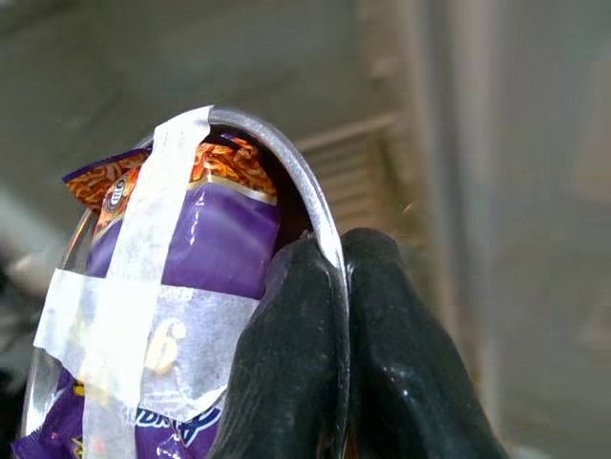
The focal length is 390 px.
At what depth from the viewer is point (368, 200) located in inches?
20.27

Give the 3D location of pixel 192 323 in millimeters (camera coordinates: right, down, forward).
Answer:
(-31, 26, 103)

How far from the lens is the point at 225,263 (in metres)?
0.108

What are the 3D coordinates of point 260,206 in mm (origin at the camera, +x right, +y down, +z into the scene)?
(-14, -6, 119)

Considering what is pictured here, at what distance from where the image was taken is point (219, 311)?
10.4cm

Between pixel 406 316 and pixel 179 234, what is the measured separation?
7.3 centimetres

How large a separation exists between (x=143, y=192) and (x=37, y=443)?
95 mm

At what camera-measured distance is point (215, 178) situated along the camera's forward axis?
116mm

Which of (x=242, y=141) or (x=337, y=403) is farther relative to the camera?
(x=242, y=141)

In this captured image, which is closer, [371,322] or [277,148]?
[371,322]

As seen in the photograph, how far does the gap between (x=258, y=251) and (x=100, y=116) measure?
0.474 metres

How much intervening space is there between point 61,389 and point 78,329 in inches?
1.07

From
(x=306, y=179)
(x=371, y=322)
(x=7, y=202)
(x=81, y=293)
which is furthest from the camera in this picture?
(x=7, y=202)

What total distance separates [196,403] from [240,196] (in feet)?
0.190

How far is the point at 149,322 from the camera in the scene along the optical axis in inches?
4.26

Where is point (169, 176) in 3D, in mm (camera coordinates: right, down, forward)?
(-44, -16, 124)

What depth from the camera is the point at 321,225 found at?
0.086m

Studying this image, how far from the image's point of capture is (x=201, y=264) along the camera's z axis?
107mm

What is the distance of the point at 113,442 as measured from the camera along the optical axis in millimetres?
108

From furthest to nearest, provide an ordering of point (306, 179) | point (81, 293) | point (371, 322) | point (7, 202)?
point (7, 202)
point (81, 293)
point (306, 179)
point (371, 322)

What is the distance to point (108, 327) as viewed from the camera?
0.117 meters

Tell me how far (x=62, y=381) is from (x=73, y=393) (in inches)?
0.44

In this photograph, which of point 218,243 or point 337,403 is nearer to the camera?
point 337,403
